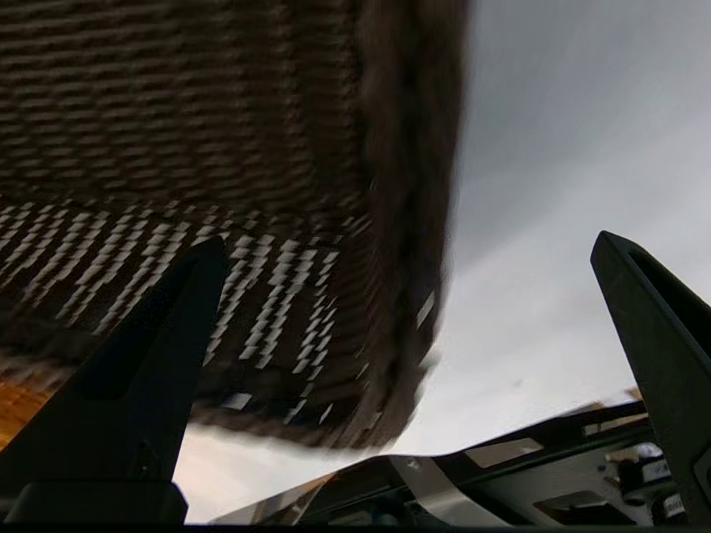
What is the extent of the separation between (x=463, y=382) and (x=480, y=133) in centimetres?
17.7

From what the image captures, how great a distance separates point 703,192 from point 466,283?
0.125m

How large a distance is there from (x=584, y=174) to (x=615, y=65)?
50mm

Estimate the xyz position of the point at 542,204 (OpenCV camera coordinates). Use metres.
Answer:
(0.097, -0.032, 0.245)

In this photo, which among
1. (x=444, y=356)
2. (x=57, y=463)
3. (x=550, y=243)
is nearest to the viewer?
(x=57, y=463)

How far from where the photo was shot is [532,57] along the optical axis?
0.686 feet

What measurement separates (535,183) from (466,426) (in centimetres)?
19.7

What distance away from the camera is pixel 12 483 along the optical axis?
2.54 inches

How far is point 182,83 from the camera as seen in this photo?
0.710ft

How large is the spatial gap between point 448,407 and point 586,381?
97mm

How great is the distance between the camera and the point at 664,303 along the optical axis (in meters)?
0.094

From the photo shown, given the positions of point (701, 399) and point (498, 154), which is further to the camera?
point (498, 154)

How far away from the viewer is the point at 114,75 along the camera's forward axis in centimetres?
22.1

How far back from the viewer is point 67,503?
61 millimetres

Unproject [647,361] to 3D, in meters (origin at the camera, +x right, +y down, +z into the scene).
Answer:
(0.061, 0.020, 0.098)

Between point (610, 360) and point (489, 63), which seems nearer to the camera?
point (489, 63)

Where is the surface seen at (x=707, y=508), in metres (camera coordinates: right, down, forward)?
(0.060, 0.041, 0.079)

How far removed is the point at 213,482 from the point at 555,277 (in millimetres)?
408

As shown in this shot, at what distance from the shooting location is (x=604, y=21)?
0.196 m

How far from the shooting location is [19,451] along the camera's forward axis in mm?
69

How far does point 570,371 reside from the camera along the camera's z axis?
301mm

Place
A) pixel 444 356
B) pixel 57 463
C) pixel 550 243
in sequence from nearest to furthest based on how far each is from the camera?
pixel 57 463, pixel 550 243, pixel 444 356

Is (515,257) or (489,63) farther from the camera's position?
(515,257)
